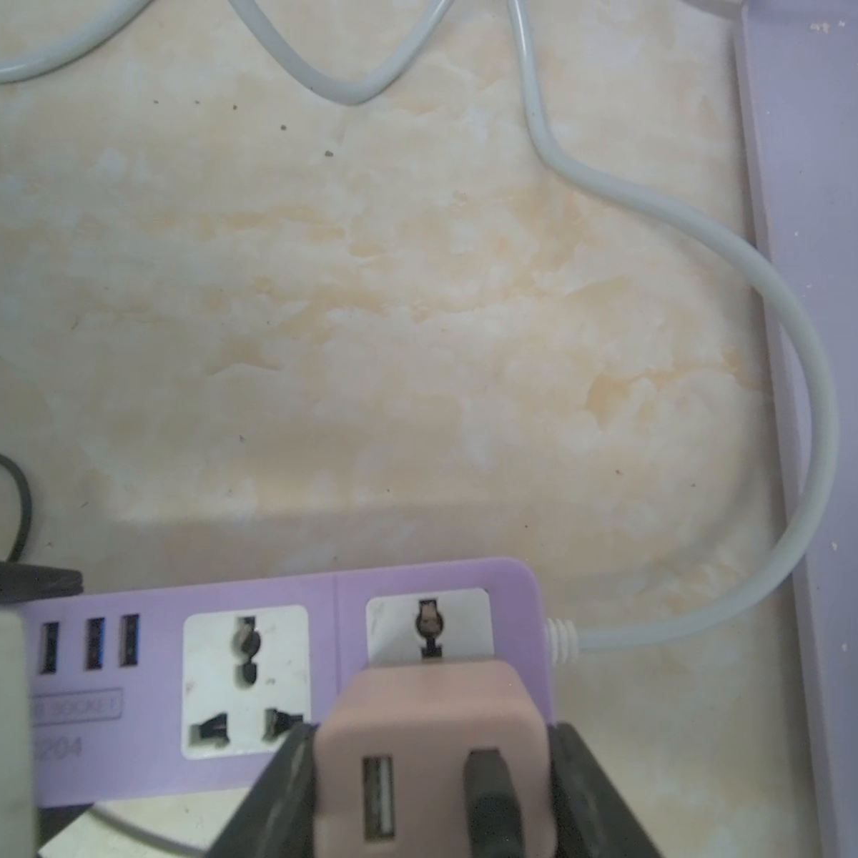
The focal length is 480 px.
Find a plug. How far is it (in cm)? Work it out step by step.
Pixel: (417, 731)
Endpoints: (314, 758), (549, 758)
Size in the image = 549 − 314 = 235 px
Actual size ≈ 3.9 cm
Distance = focal length × actual size / size in the image = 480 × 3.9 / 235 = 8.0 cm
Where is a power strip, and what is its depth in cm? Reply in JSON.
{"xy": [174, 677], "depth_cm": 11.9}
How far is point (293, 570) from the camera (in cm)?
16.0
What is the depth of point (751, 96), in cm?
19.5
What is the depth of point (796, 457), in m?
0.169
